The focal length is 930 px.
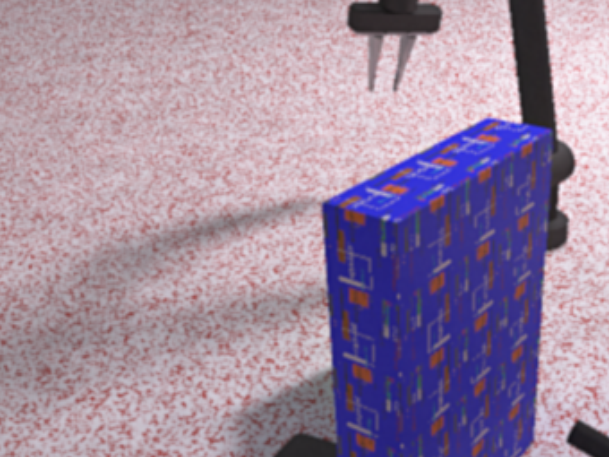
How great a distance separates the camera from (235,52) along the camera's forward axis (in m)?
2.141

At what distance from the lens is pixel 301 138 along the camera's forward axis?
1.596 m

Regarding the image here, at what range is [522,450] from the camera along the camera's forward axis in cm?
79.5

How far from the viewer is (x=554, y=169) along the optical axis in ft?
3.662

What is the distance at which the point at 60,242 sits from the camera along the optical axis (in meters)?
1.273

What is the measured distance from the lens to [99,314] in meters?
1.088

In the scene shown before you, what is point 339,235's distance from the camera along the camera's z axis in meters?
0.592

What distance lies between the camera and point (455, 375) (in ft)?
2.176
